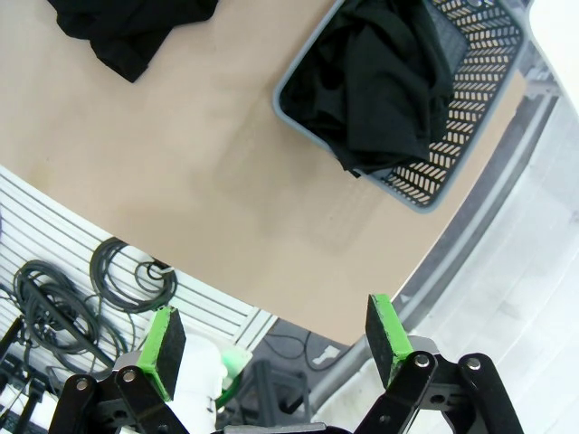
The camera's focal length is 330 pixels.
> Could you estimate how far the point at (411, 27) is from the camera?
10.5 in.
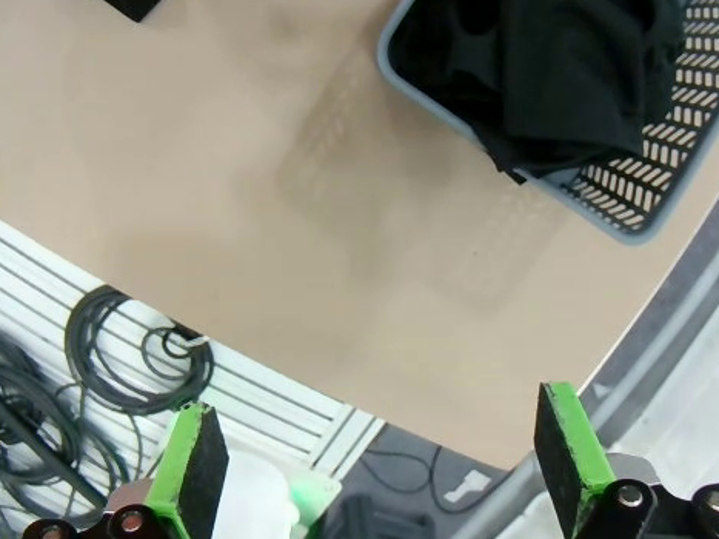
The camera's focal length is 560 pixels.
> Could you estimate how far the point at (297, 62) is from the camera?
15.9 in.
